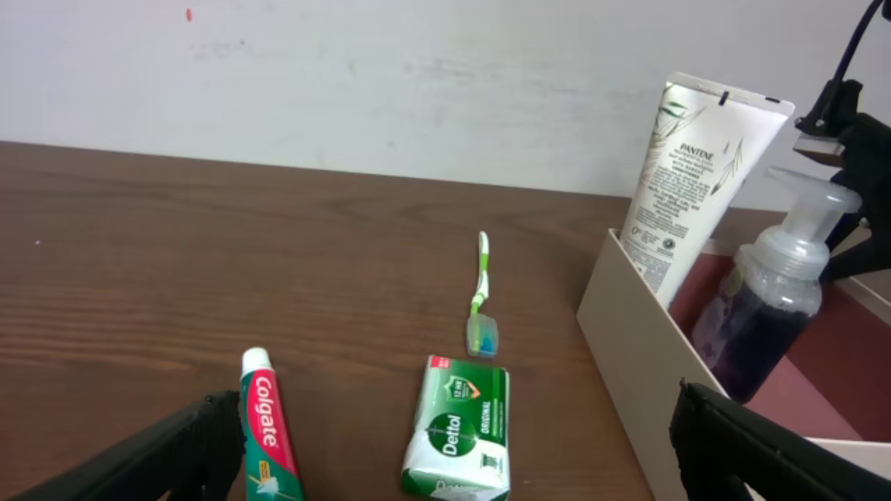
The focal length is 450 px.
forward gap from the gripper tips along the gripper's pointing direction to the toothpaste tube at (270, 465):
9 cm.
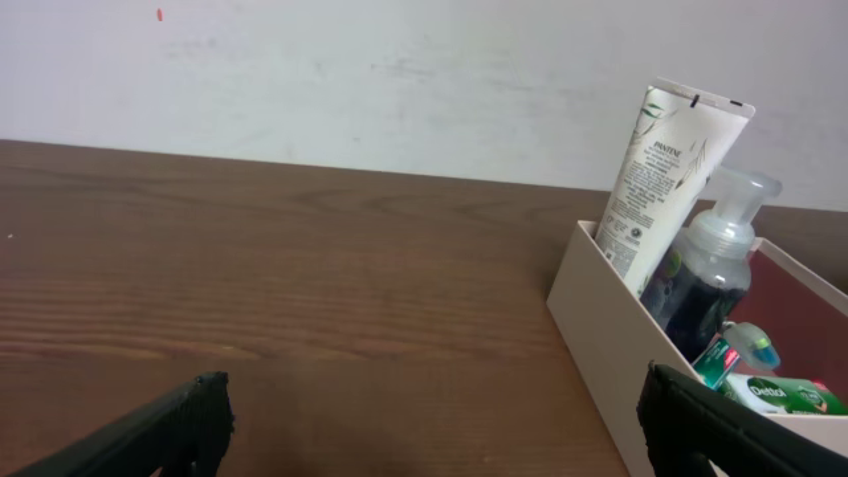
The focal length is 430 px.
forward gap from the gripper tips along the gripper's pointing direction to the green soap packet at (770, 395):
16 cm.
